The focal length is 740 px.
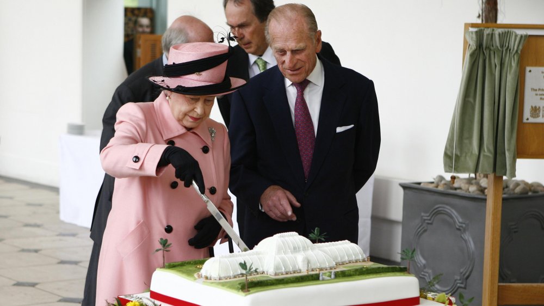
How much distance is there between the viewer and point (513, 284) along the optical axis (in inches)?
156

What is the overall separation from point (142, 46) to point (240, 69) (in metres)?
8.09

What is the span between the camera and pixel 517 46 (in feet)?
11.9

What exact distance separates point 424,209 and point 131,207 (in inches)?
127

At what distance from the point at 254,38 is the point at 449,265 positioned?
2.20 m

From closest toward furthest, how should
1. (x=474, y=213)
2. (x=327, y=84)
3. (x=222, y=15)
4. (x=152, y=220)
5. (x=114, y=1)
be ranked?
1. (x=152, y=220)
2. (x=327, y=84)
3. (x=474, y=213)
4. (x=222, y=15)
5. (x=114, y=1)

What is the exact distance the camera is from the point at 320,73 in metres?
3.03

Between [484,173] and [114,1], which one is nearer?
[484,173]

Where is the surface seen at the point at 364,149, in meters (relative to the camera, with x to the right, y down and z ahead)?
(0.38, -0.01, 3.07)

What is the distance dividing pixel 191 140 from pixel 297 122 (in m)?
0.66

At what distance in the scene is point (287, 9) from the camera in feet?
9.14

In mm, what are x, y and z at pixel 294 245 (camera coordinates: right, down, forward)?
(57, 235, 1884)

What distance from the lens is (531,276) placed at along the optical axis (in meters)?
4.97

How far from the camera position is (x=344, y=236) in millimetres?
2990

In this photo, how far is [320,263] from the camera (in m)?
1.87

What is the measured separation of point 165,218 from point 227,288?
2.31 ft

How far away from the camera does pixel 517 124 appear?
3.72m

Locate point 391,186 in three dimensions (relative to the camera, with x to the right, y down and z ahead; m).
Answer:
(1.02, 0.29, 6.36)

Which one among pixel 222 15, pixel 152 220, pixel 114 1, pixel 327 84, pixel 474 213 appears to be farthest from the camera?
pixel 114 1

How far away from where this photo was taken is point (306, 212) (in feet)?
9.57

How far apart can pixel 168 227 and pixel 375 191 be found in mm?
4377

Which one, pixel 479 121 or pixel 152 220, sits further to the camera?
pixel 479 121

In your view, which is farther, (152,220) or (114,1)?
(114,1)
